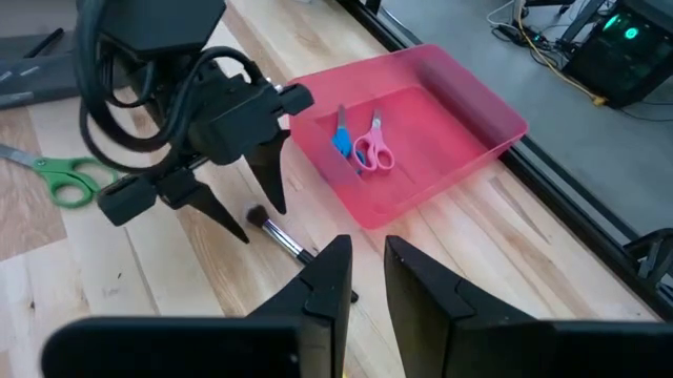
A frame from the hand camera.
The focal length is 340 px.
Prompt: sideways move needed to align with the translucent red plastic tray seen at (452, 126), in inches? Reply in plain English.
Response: The left/right displacement of the translucent red plastic tray relative to the tool tip is 6.2 inches right.

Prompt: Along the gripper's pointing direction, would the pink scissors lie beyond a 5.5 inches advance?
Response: Yes.

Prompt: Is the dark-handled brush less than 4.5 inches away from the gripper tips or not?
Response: No.

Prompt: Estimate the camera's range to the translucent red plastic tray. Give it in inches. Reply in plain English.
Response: The distance from the camera to the translucent red plastic tray is 19.6 inches.

